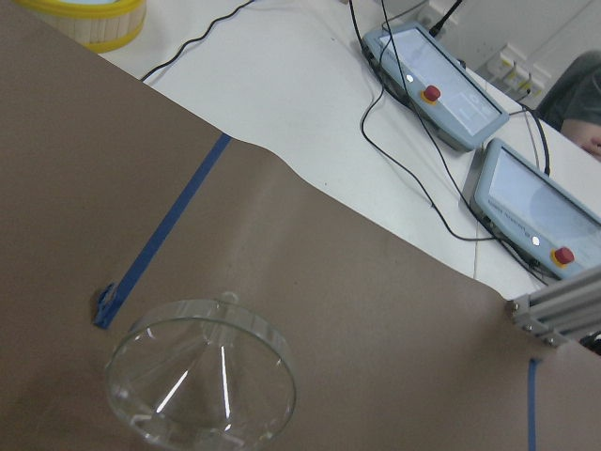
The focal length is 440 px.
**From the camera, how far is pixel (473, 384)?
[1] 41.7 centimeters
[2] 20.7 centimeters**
[1]

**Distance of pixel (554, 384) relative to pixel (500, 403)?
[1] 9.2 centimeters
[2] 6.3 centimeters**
[1]

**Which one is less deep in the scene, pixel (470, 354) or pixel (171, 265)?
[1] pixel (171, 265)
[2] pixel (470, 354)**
[1]

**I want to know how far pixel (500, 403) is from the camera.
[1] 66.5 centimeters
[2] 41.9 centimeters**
[2]

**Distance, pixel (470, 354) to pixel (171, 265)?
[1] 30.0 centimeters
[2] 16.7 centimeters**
[1]

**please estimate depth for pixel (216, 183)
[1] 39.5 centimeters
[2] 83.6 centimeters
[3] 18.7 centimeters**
[1]

